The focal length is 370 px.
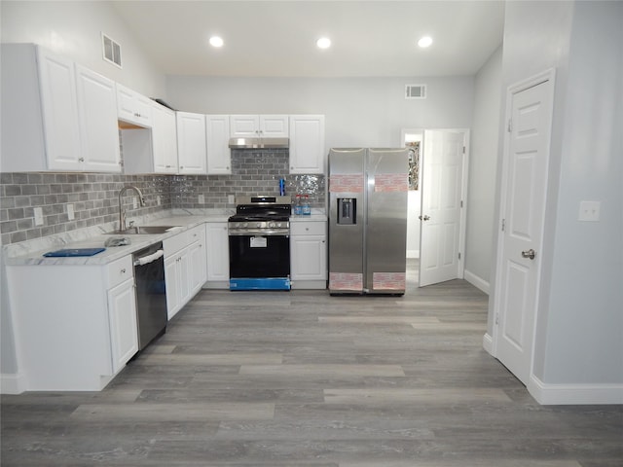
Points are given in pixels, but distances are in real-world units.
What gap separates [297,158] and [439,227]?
7.21 ft

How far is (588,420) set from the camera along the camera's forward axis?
2.28 metres

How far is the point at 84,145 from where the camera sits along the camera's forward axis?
2.71 meters

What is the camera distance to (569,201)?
2279 mm

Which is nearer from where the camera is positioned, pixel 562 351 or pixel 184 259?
pixel 562 351

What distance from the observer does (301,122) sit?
16.2 ft

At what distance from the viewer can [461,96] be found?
5285 millimetres

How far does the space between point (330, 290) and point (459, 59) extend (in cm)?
343

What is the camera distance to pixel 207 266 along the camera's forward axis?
4.88m

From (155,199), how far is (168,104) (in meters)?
1.30

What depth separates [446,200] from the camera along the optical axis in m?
5.22

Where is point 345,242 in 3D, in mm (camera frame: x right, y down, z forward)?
(422, 116, 4676)

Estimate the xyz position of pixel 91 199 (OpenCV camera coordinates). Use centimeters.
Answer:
(-202, -31, 341)

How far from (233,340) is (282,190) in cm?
248

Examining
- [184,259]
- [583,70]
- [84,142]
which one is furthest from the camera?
[184,259]

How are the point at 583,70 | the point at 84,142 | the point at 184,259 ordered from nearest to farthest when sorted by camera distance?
the point at 583,70, the point at 84,142, the point at 184,259

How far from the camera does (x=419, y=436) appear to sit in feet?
6.97

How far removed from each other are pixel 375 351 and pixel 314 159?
2.77 m

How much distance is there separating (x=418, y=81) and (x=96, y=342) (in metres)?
4.96

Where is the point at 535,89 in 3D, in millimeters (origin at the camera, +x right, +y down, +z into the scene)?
(1508, -971, 2502)

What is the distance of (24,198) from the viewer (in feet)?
8.65

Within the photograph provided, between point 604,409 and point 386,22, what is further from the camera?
point 386,22
